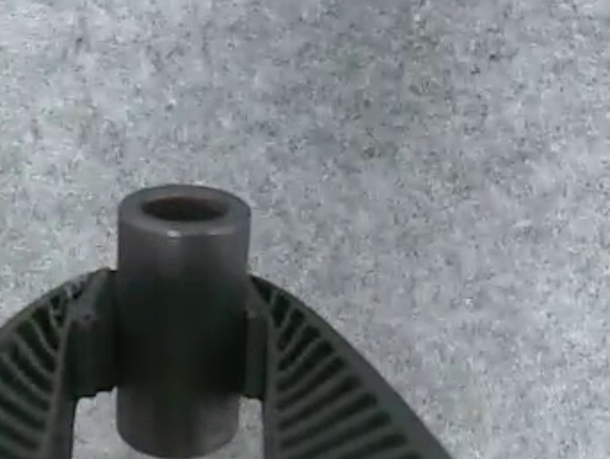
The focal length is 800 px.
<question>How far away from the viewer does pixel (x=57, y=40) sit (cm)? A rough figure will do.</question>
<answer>about 26 cm</answer>
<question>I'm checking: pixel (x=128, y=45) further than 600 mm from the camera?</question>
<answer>no</answer>
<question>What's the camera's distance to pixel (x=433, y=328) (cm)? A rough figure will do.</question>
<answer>about 28 cm</answer>
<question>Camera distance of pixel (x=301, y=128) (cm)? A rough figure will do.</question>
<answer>about 28 cm</answer>
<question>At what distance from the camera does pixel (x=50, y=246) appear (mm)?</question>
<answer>about 260 mm</answer>
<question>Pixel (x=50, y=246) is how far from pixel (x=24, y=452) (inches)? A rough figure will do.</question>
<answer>about 7 in</answer>
